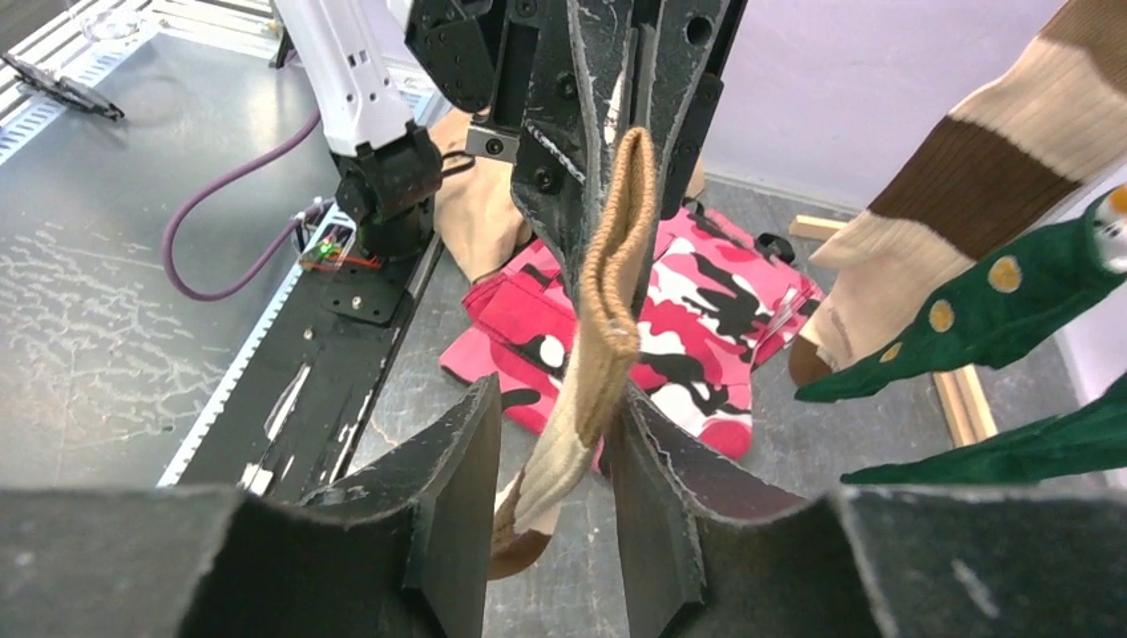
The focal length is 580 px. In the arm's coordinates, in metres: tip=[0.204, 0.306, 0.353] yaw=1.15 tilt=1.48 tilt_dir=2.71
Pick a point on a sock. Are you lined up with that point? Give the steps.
Sock: pixel (1030, 138)
Going straight down, the gripper lands at: (492, 597)
Gap right in the picture ≈ 0.225 m
Gap up in the picture ≈ 0.152 m
Picture right, in the arm's axes = (cos(yaw), sin(yaw)) = (cos(1.15), sin(1.15)) = (0.408, 0.913)
Picture up, in the arm's axes = (-sin(yaw), cos(yaw)) = (-0.913, 0.408)
Move = gap right · picture right + gap up · picture up = 0.225 · (0.408, 0.913) + 0.152 · (-0.913, 0.408) = (-0.047, 0.267) m
Target = tip + move = (0.204, 0.306) + (-0.047, 0.267) = (0.157, 0.573) m
Length of the move = √((-0.047)² + 0.267²) = 0.271 m
Lined up (within 0.02 m)? 0.271 ≥ 0.02, so no
